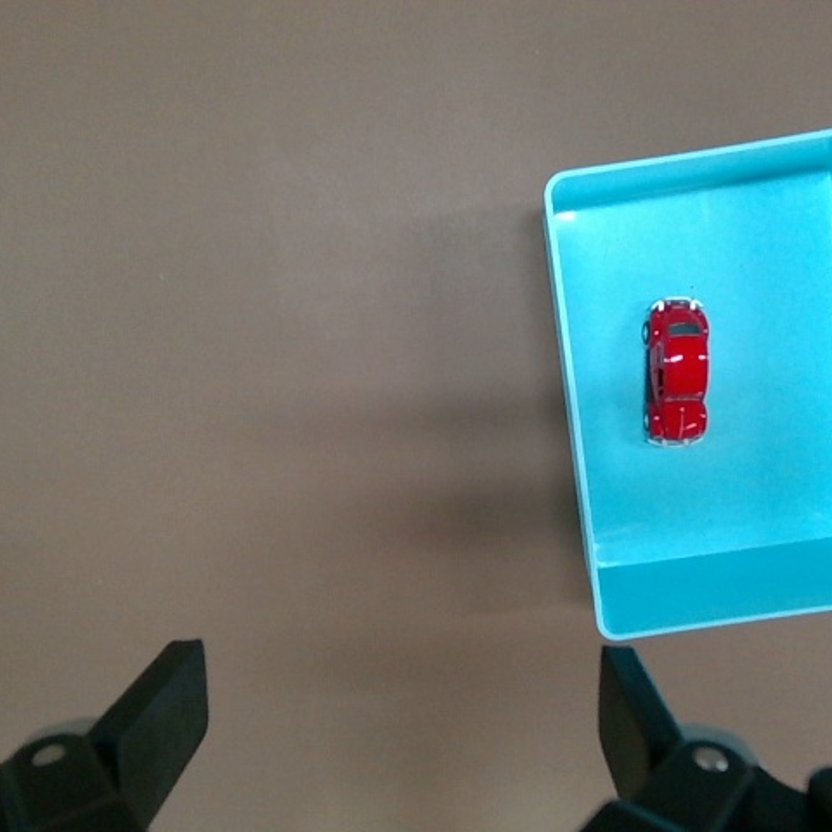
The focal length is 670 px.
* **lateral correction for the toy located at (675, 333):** right
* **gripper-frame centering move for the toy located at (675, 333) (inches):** right: 7.1, up: 3.3
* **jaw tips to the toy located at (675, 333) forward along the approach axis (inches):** 13.6
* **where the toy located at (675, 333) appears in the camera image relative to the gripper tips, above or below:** above
